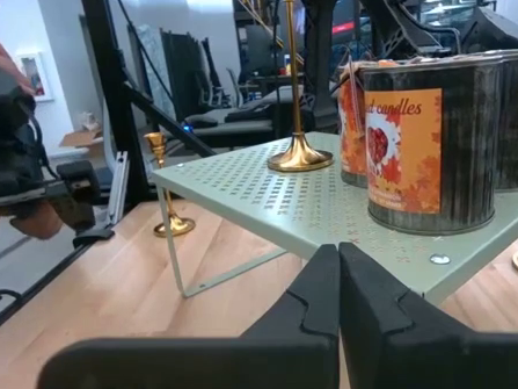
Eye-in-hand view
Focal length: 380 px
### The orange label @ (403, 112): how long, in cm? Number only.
5.7

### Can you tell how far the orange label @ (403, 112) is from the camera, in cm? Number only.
17.0

